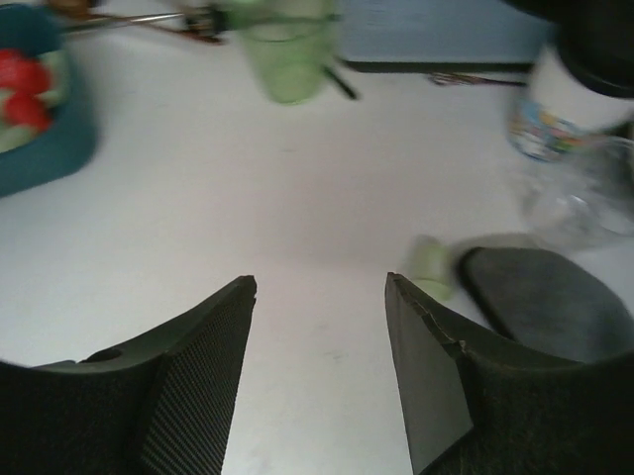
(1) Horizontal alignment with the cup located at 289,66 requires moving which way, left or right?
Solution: left
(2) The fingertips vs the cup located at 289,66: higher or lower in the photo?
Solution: lower
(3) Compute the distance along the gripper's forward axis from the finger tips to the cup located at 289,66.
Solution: ~23.1 centimetres
